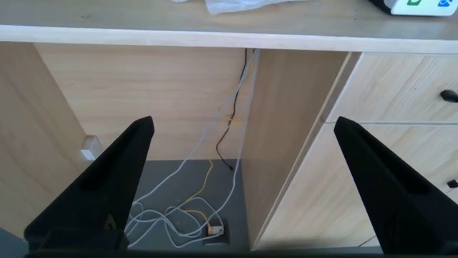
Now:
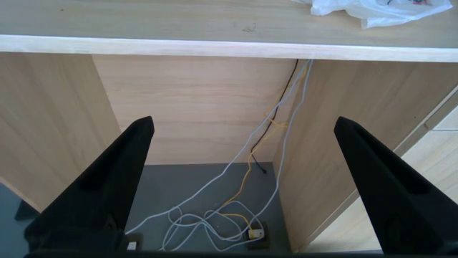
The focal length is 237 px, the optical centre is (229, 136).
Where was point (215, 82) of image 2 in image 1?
[167, 77]
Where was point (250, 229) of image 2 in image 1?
[209, 226]
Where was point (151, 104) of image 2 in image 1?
[108, 99]
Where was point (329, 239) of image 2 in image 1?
[277, 237]
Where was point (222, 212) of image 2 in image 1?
[184, 208]
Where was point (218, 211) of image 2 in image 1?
[179, 207]
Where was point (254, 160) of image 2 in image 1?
[219, 157]
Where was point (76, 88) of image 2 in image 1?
[14, 81]
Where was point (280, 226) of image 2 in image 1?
[241, 223]
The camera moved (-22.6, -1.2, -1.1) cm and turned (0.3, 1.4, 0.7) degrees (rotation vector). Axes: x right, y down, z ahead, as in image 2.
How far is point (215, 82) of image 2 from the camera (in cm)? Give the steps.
Same point in image 1: (167, 77)
Lens distortion: small
Corrected for the turn = (167, 77) rotated by (-0.3, -1.4, -0.7) degrees = (160, 79)
Shift in x = 160 - 215 = -55 px
Pixels from centre = 160 - 229 = -69 px
Depth = (focal length * move right - pixels from centre * move ahead) / shift = (237 * (-22.6) - (-69) * (-1.1)) / (-55) = (-5356.2 - 75.9) / (-55) = -5432.1 / (-55) = 98.8 cm
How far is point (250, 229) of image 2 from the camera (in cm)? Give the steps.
Same point in image 1: (209, 226)
Lens distortion: small
Corrected for the turn = (209, 226) rotated by (-0.3, -1.4, -0.7) degrees = (204, 228)
Shift in x = 204 - 250 = -46 px
Pixels from centre = 204 - 229 = -25 px
Depth = (focal length * move right - pixels from centre * move ahead) / shift = (237 * (-22.6) - (-25) * (-1.1)) / (-46) = (-5356.2 - 27.5) / (-46) = -5383.7 / (-46) = 117.0 cm
